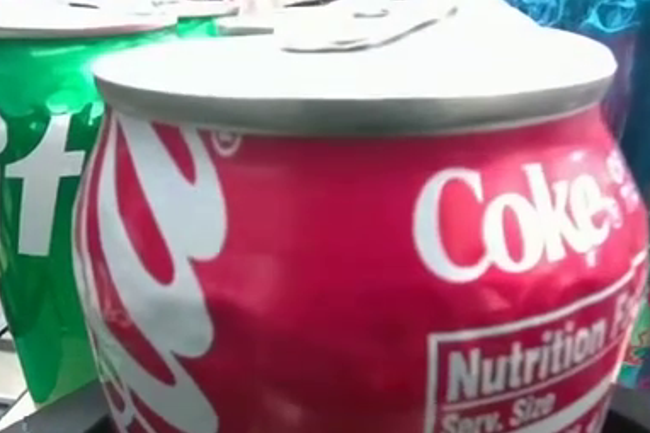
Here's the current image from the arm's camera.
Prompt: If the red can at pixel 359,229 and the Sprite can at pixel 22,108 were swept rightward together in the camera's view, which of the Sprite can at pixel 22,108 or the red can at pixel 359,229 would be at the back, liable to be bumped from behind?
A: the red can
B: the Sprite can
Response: B

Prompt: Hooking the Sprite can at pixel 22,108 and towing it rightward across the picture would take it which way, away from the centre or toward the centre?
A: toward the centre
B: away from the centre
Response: A

